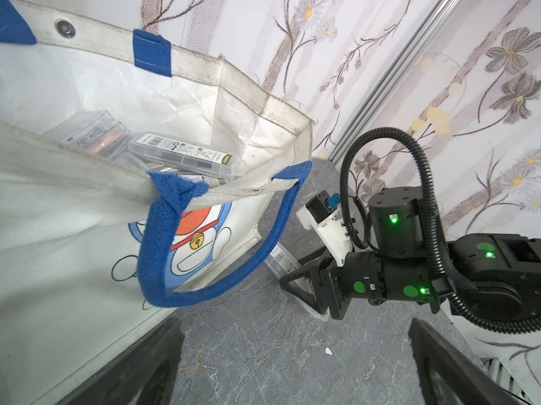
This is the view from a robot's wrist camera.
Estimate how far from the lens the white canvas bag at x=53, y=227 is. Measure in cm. Roughly 13.1 centimetres
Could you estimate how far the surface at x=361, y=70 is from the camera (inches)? Roughly 25.5 inches
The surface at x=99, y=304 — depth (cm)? Roughly 21.3 centimetres
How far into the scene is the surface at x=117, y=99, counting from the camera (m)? Roughly 0.284 metres
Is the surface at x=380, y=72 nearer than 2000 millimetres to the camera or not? Yes
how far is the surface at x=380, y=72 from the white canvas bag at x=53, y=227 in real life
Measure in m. Roughly 0.824 metres
